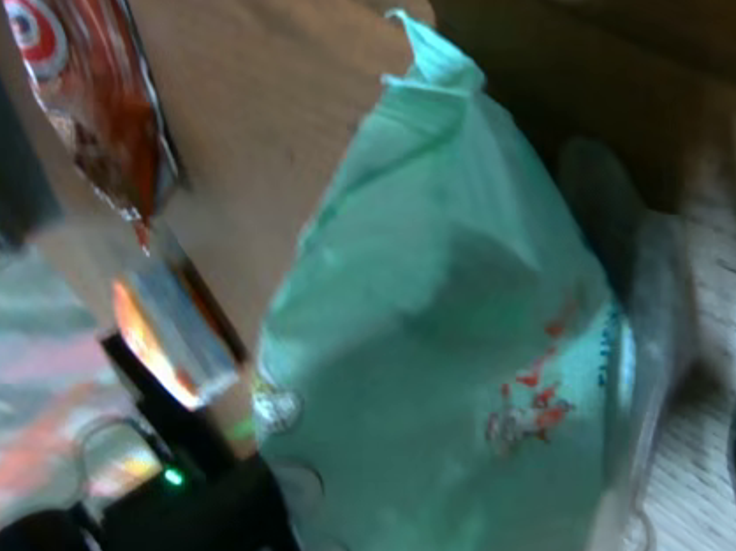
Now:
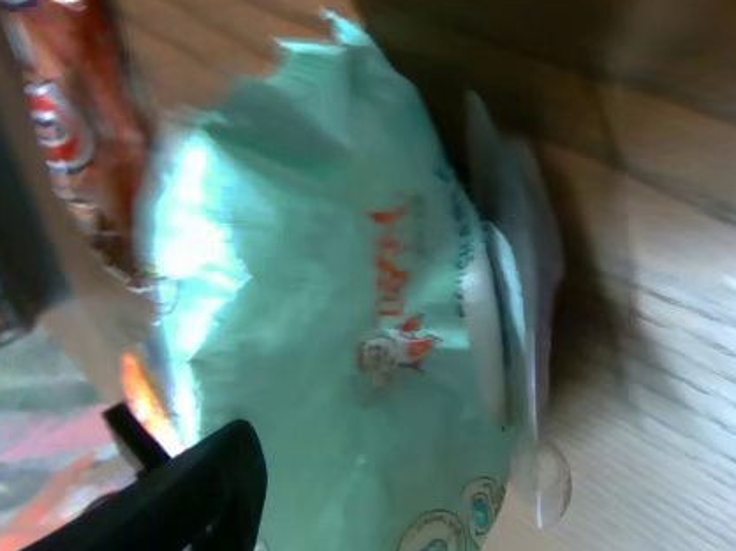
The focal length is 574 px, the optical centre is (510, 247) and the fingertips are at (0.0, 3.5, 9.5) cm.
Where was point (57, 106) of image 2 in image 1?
out of view
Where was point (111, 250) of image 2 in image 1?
[94, 169]
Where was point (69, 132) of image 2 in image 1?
[38, 28]
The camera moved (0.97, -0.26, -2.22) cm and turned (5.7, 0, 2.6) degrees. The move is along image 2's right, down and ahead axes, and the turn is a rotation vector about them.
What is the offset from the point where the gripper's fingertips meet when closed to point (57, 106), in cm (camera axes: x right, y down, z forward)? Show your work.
In image 1: out of view, so can't triangulate
Depth ≈ 20.6 cm
Right of the camera ≈ -16.5 cm
Down from the camera ≈ -5.1 cm
Offset = (right, down, depth) − fingertips = (-16.5, -5.1, 20.6) − (0.0, 3.5, 9.5) = (-16.5, -8.6, 11.1) cm
Between the fingers? no
